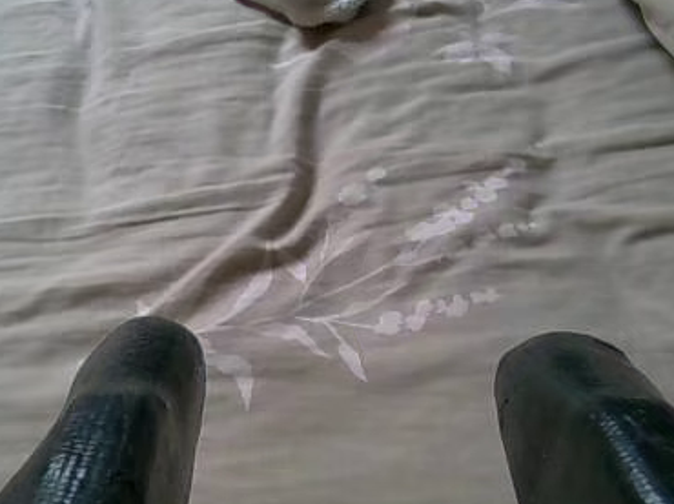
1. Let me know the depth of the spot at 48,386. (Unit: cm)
39.1 cm.
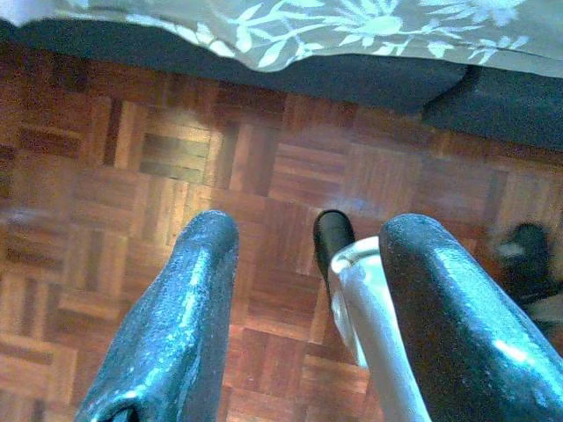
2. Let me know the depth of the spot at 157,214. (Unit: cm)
67.0 cm.
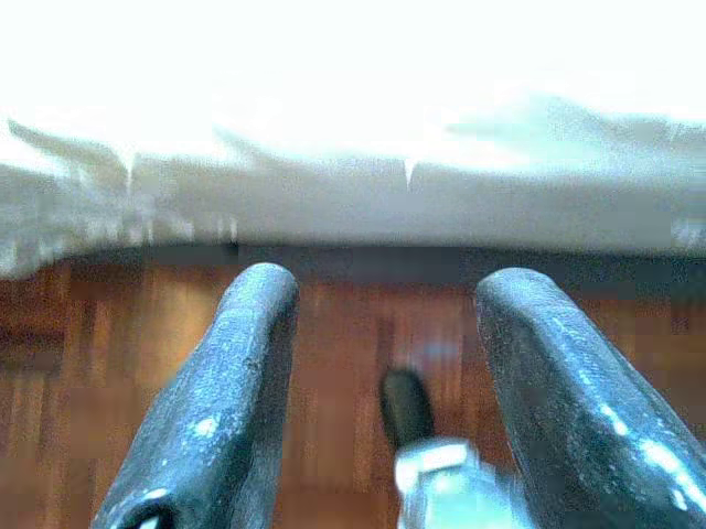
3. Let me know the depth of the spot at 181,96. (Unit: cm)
27.2 cm.
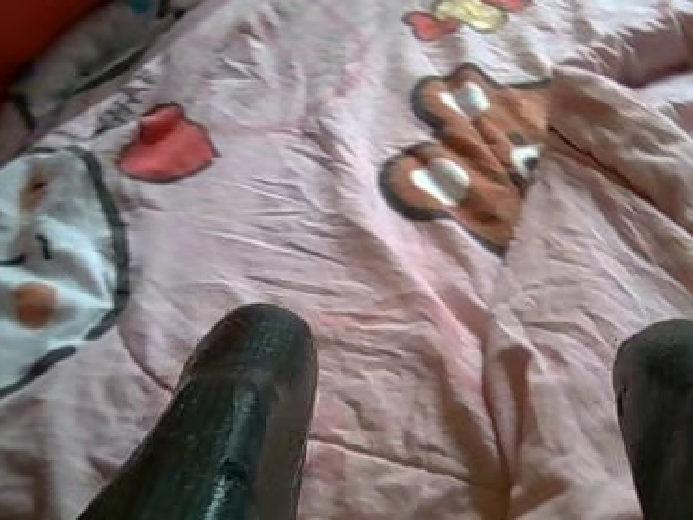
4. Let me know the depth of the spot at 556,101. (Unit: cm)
47.8 cm.
